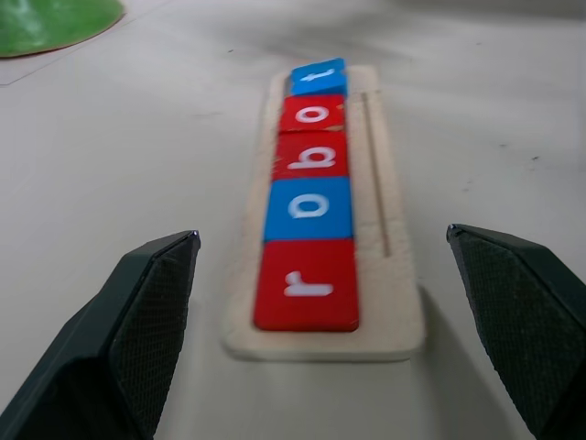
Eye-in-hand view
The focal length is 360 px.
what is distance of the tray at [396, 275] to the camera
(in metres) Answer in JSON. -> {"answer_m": 0.119}
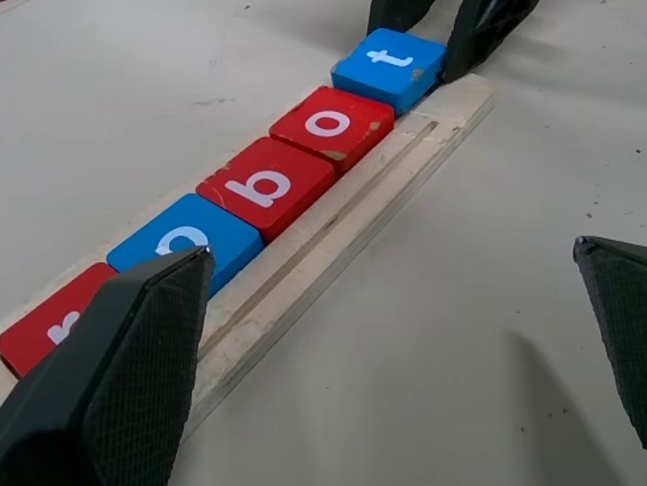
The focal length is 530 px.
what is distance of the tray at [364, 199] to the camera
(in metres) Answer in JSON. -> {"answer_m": 0.154}
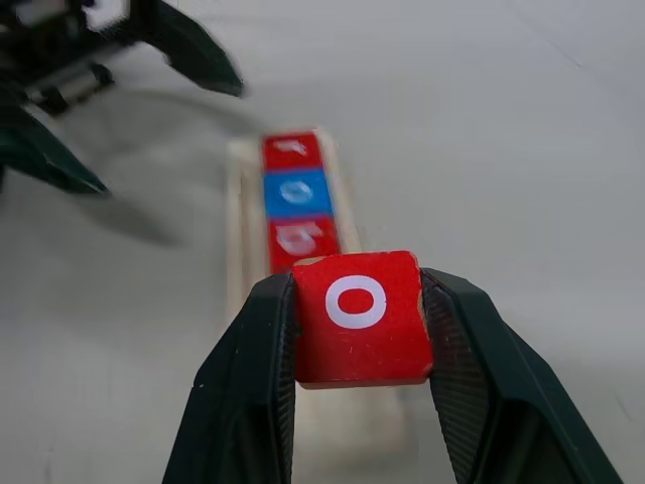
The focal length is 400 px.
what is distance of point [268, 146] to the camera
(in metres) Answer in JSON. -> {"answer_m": 0.216}
